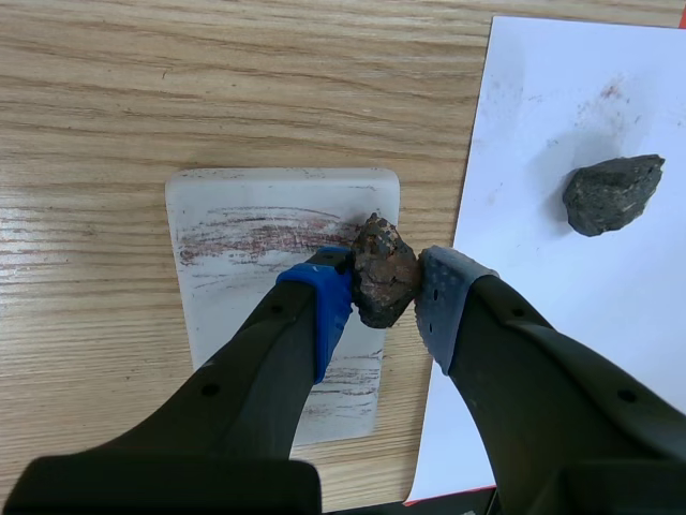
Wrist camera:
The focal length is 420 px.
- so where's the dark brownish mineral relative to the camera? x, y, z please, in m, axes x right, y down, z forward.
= (0.012, 0.002, 0.134)
